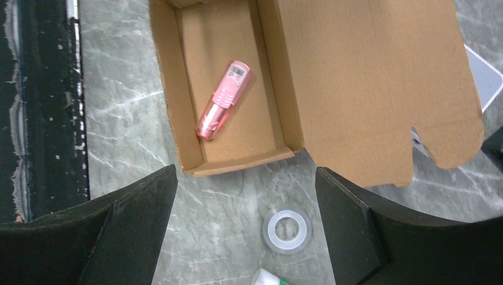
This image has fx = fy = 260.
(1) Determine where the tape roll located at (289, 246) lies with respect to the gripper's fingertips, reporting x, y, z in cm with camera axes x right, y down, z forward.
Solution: (4.0, 9.0, 11.6)
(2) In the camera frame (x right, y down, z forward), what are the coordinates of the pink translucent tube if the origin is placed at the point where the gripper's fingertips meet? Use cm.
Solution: (-1.5, -7.9, 10.7)
